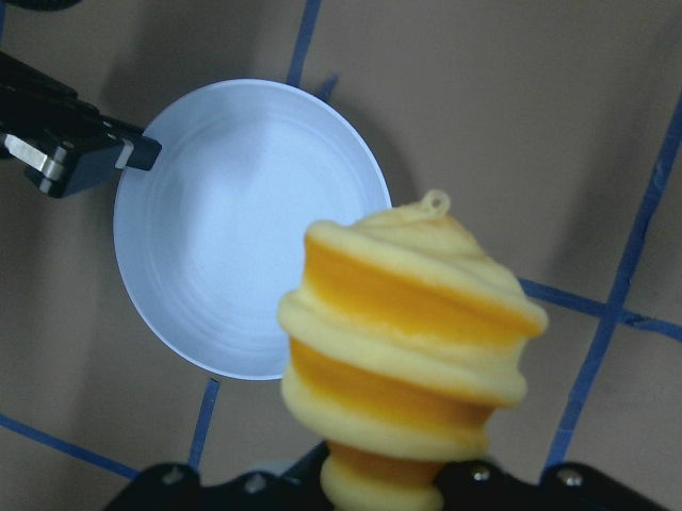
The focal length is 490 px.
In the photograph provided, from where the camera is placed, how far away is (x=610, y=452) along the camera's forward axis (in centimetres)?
32.7

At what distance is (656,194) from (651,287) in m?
0.06

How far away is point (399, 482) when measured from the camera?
10.8 cm

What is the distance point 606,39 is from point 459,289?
0.28 m

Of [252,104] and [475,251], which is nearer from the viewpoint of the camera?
[475,251]

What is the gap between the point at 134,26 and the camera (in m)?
0.36

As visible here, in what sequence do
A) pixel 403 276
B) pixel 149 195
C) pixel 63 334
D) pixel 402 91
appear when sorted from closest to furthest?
pixel 403 276, pixel 402 91, pixel 149 195, pixel 63 334

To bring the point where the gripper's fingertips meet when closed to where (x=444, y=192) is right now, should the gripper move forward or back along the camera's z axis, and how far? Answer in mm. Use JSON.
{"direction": "forward", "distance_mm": 170}

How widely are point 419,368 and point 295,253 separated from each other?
256 mm

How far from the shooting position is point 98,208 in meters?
0.38

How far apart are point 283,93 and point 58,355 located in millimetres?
284

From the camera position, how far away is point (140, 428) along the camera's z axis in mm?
394

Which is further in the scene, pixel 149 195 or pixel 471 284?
pixel 149 195

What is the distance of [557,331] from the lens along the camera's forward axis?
32.5 cm

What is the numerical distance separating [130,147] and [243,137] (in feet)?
0.25

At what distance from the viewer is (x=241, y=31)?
1.133 ft

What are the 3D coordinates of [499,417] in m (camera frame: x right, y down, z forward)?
(0.104, 0.114, 0.339)

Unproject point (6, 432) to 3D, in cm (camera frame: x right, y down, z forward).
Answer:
(-29.3, 15.5, 42.0)

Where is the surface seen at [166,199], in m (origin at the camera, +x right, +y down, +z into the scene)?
(-0.132, -0.039, 0.360)

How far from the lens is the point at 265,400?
371 millimetres

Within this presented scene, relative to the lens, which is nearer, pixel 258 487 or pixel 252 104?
pixel 258 487

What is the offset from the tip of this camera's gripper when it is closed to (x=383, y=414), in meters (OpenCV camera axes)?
(-0.003, -0.026, -0.056)

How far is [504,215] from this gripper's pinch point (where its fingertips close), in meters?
0.21

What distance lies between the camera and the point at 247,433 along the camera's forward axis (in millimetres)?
377

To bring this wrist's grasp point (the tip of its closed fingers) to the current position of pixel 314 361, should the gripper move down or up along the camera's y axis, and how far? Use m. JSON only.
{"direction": "up", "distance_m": 0.036}

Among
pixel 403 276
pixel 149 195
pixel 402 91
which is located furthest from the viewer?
pixel 149 195

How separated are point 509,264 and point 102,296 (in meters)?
0.31
